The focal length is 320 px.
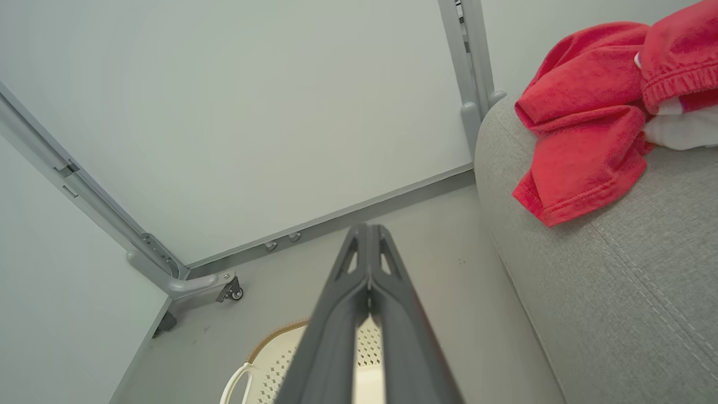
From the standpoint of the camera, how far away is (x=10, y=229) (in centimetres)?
58.8

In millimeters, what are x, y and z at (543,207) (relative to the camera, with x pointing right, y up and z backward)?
(159, -5, -272)

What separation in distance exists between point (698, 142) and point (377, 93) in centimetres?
57.7

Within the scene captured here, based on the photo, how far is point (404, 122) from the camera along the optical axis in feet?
2.497

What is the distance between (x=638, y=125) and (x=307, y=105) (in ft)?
2.041

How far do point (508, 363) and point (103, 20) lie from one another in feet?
3.242

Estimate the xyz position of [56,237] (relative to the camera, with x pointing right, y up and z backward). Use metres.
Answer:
(-0.661, -0.077, -0.663)

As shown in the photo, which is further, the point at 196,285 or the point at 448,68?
the point at 196,285

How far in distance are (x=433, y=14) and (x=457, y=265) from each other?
52.0 centimetres

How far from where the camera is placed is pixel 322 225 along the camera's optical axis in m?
1.018

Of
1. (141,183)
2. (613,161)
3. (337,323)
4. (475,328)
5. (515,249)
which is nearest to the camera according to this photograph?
(337,323)

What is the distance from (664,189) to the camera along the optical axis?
0.225 m

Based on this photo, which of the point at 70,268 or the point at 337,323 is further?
the point at 70,268

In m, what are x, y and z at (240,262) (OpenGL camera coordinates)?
(-0.391, -0.202, -1.039)

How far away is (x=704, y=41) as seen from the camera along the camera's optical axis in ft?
0.629

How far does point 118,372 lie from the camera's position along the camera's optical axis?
68.8 centimetres

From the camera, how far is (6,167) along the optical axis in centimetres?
60.9

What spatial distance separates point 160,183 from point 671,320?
981 mm

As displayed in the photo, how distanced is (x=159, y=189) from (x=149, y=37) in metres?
0.382

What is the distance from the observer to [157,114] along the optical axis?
73.6 cm

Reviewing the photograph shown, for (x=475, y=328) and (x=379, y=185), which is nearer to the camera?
(x=475, y=328)

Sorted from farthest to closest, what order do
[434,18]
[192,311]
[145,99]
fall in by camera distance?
[192,311]
[145,99]
[434,18]

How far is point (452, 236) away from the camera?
2.460 feet
